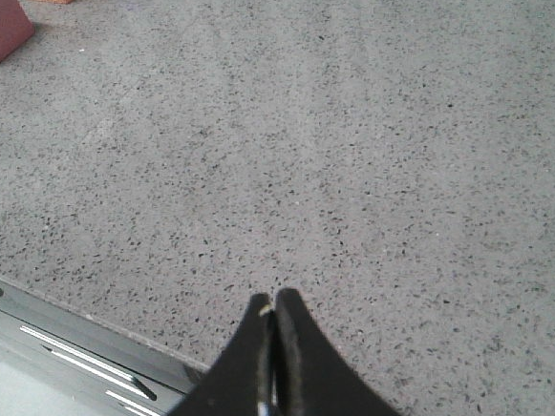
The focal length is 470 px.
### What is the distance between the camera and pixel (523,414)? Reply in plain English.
Roughly 7.4 inches from the viewpoint.

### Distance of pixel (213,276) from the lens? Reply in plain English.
It's 9.8 inches away.

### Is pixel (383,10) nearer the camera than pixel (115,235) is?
no

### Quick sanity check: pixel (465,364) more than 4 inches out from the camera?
yes

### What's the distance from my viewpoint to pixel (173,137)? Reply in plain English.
It's 12.8 inches away.

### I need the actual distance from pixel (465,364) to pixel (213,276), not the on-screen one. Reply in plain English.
Estimated: 5.0 inches.

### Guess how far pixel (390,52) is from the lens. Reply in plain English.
Estimated at 13.7 inches.

